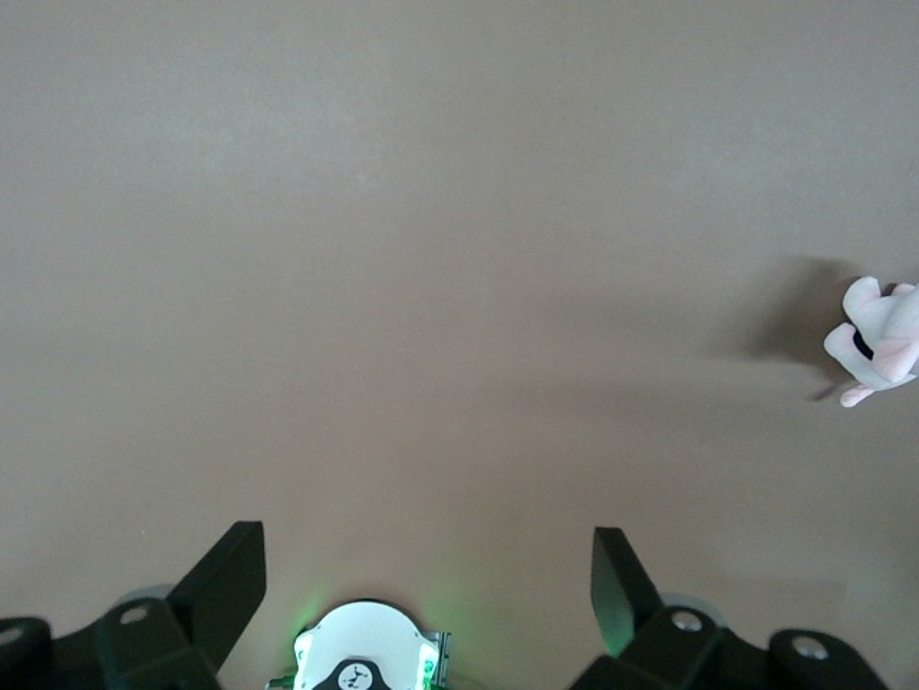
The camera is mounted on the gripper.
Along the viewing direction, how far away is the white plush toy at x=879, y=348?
roughly 51.0 cm
